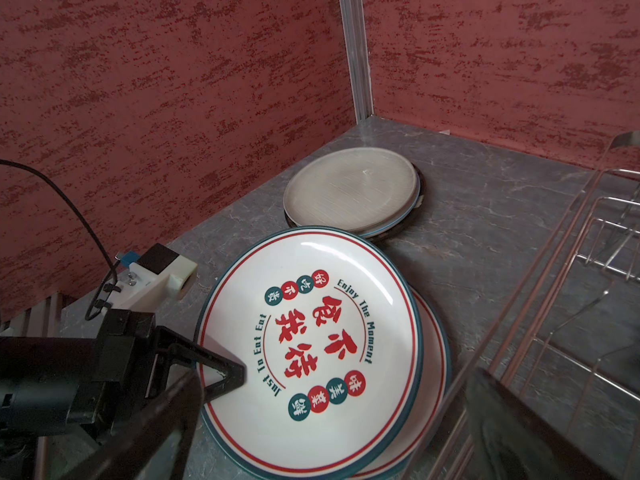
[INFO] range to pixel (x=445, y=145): 499 mm
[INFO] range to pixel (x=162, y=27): 413 mm
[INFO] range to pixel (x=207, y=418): 225 mm
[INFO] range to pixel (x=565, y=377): 223 mm
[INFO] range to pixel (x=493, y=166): 426 mm
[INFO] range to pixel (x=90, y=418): 157 mm
